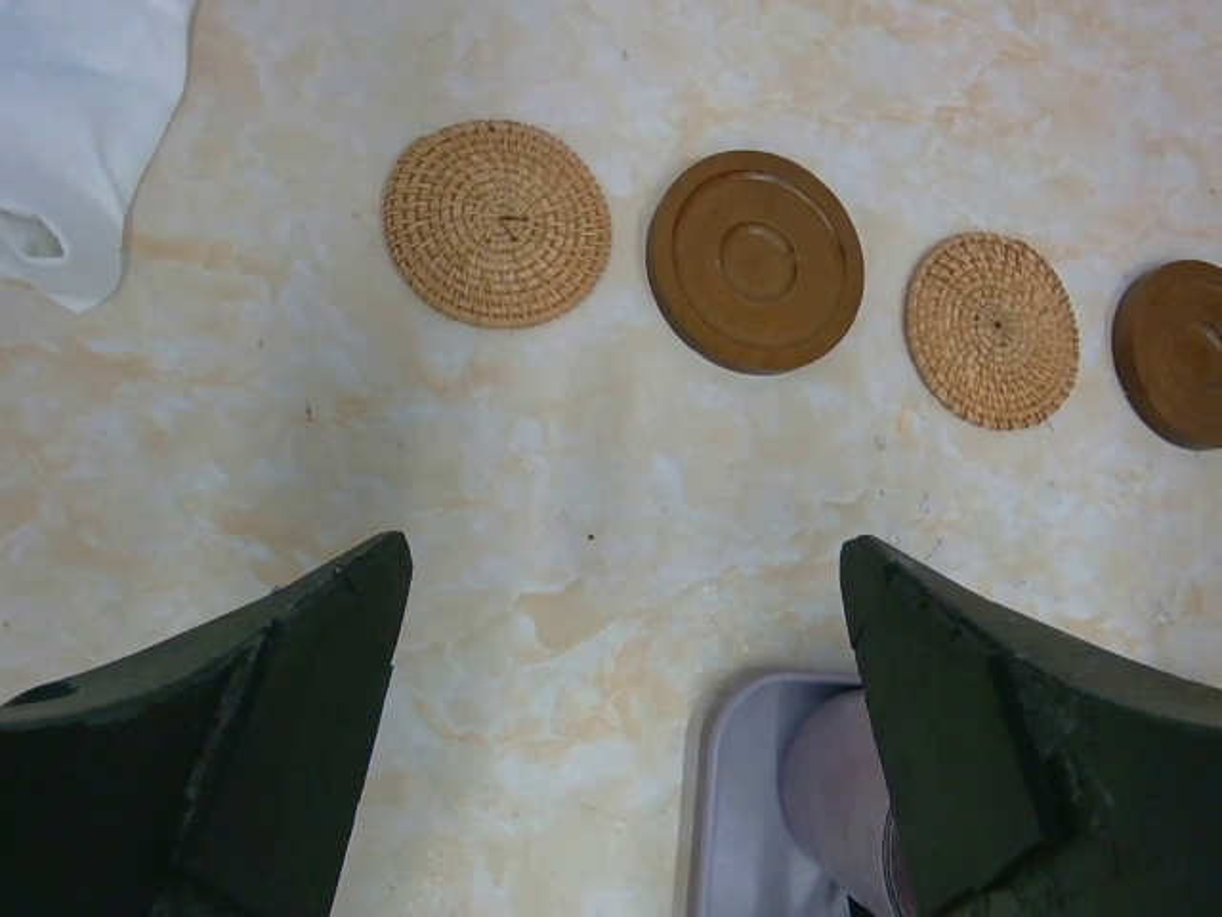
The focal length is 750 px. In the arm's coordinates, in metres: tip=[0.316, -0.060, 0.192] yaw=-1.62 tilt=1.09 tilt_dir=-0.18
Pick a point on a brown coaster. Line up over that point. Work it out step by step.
Brown coaster: at (753, 256)
Where the gripper would land: (532, 585)
Offset right in the image: about 0.099 m
Offset up in the image: about 0.156 m
Image right, in the arm's axes = (cos(yaw), sin(yaw)) = (cos(-1.62), sin(-1.62)) = (-0.049, -0.999)
Image up, in the arm's axes = (-sin(yaw), cos(yaw)) = (0.999, -0.049)
Move = offset right * image right + offset up * image up = 0.099 * (-0.049, -0.999) + 0.156 * (0.999, -0.049) = (0.151, -0.107) m
Goal = tip + move = (0.316, -0.060) + (0.151, -0.107) = (0.467, -0.167) m
Distance to move = sqrt(0.151^2 + (-0.107)^2) = 0.185 m
Lined up before the move (within 0.02 m)? 0.185 >= 0.02, so no
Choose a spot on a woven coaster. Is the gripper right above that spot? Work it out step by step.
Woven coaster: at (493, 211)
Where the gripper would land: (532, 585)
Offset right in the image: about -0.024 m
Offset up in the image: about 0.162 m
Image right, in the arm's axes = (cos(yaw), sin(yaw)) = (cos(-1.62), sin(-1.62)) = (-0.049, -0.999)
Image up, in the arm's axes = (-sin(yaw), cos(yaw)) = (0.999, -0.049)
Move = offset right * image right + offset up * image up = -0.024 * (-0.049, -0.999) + 0.162 * (0.999, -0.049) = (0.163, 0.016) m
Goal = tip + move = (0.316, -0.060) + (0.163, 0.016) = (0.479, -0.044) m
Distance to move = sqrt(0.163^2 + 0.016^2) = 0.164 m
Lined up (within 0.02 m)? 0.164 >= 0.02, so no
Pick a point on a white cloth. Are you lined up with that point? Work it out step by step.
White cloth: at (90, 67)
Where the gripper would land: (532, 585)
Offset right in the image: about -0.181 m
Offset up in the image: about 0.194 m
Image right, in the arm's axes = (cos(yaw), sin(yaw)) = (cos(-1.62), sin(-1.62)) = (-0.049, -0.999)
Image up, in the arm's axes = (-sin(yaw), cos(yaw)) = (0.999, -0.049)
Move = offset right * image right + offset up * image up = -0.181 * (-0.049, -0.999) + 0.194 * (0.999, -0.049) = (0.203, 0.171) m
Goal = tip + move = (0.316, -0.060) + (0.203, 0.171) = (0.519, 0.111) m
Distance to move = sqrt(0.203^2 + 0.171^2) = 0.265 m
Lined up (within 0.02 m)? 0.265 >= 0.02, so no
